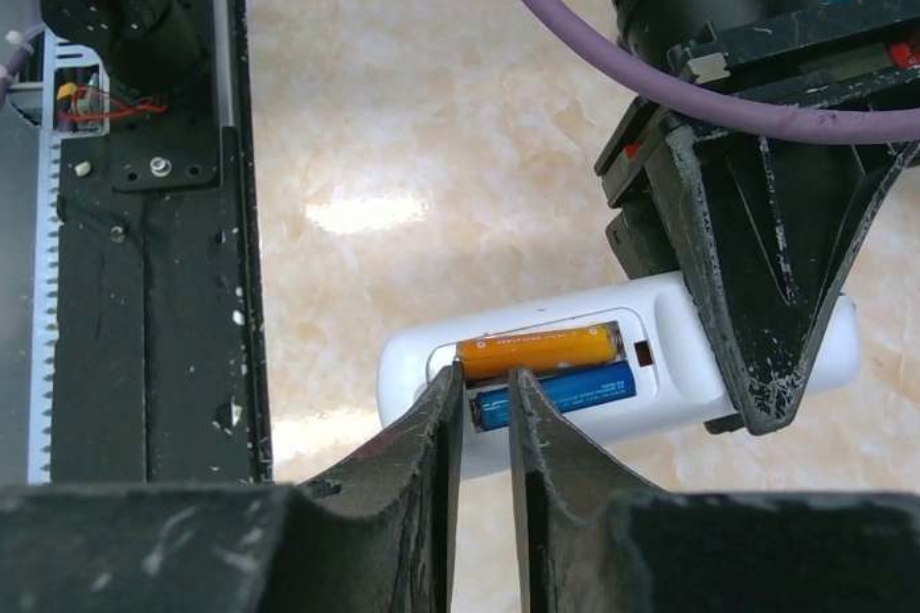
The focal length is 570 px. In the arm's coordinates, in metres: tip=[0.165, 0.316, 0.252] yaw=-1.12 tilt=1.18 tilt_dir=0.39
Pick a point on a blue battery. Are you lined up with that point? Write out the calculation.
Blue battery: pixel (600, 385)
Spot straight below the gripper: (485, 378)
Gap right in the picture ≈ 0.030 m
Gap up in the picture ≈ -0.001 m
Picture right, in the arm's axes = (cos(yaw), sin(yaw)) = (cos(-1.12), sin(-1.12)) = (0.436, -0.900)
Picture up, in the arm's axes = (-sin(yaw), cos(yaw)) = (0.900, 0.436)
Move = gap right * picture right + gap up * picture up = 0.030 * (0.436, -0.900) + (-0.001) * (0.900, 0.436) = (0.012, -0.027) m
New position = tip + move = (0.165, 0.316) + (0.012, -0.027) = (0.177, 0.289) m
Distance to move = sqrt(0.012^2 + (-0.027)^2) = 0.030 m
Lined up (within 0.02 m)? 0.030 >= 0.02, so no
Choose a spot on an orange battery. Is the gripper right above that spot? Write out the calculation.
Orange battery: pixel (569, 348)
Spot straight below the gripper: (485, 378)
Gap right in the picture ≈ 0.021 m
Gap up in the picture ≈ 0.007 m
Picture right, in the arm's axes = (cos(yaw), sin(yaw)) = (cos(-1.12), sin(-1.12)) = (0.436, -0.900)
Picture up, in the arm's axes = (-sin(yaw), cos(yaw)) = (0.900, 0.436)
Move = gap right * picture right + gap up * picture up = 0.021 * (0.436, -0.900) + 0.007 * (0.900, 0.436) = (0.015, -0.016) m
New position = tip + move = (0.165, 0.316) + (0.015, -0.016) = (0.180, 0.300) m
Distance to move = sqrt(0.015^2 + (-0.016)^2) = 0.022 m
Lined up (within 0.02 m)? 0.022 >= 0.02, so no
